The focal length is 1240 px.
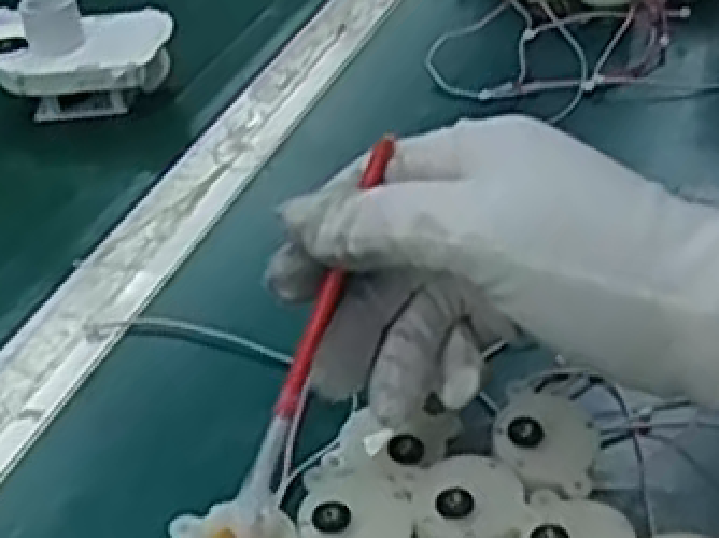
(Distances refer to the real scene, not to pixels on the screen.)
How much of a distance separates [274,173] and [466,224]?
25.9cm

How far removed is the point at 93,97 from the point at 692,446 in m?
0.36

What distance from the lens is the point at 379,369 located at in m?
0.34

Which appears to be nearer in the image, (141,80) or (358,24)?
(141,80)

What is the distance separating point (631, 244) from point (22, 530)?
213mm

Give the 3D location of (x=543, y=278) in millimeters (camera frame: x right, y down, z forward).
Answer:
(46, 2, 309)

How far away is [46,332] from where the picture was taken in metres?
0.48

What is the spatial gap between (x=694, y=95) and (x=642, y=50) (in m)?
0.05

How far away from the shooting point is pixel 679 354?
1.047 ft

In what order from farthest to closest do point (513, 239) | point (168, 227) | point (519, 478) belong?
point (168, 227) > point (519, 478) > point (513, 239)

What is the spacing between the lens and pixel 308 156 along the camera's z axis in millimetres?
568

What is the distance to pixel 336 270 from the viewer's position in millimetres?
341

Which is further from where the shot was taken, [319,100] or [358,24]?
[358,24]

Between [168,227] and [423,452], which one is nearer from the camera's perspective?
[423,452]

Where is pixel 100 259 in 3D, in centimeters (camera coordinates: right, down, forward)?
(-10.6, -0.4, 51.8)

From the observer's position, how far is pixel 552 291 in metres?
0.31

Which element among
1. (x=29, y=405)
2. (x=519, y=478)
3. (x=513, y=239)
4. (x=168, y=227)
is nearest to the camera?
(x=513, y=239)

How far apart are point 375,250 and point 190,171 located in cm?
26.0

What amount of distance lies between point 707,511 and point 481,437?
84 mm

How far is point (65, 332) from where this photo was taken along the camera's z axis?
480 mm

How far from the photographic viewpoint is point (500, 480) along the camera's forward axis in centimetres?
35.9

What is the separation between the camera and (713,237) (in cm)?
31.8

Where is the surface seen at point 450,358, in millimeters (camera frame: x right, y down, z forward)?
(27, 26, 361)
